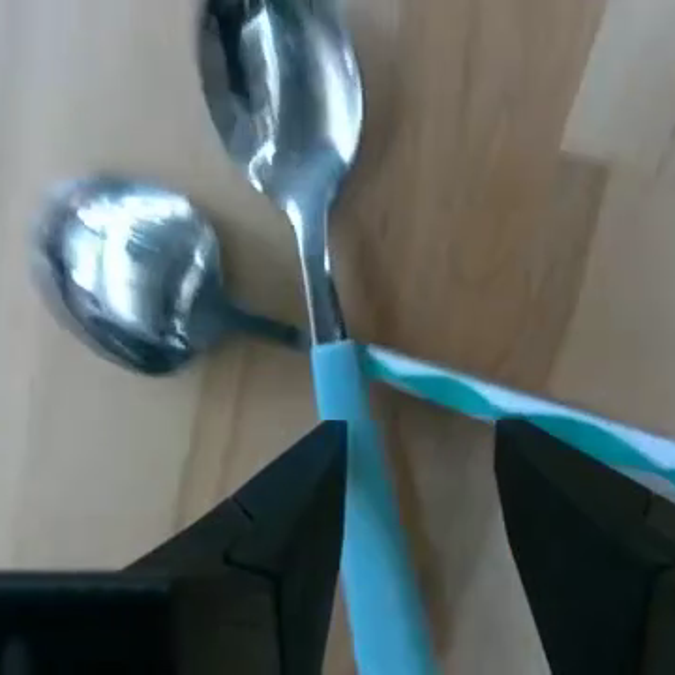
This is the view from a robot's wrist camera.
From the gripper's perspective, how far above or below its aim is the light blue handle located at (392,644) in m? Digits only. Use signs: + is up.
-0.033
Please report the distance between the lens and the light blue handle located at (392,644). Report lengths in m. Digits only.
0.109
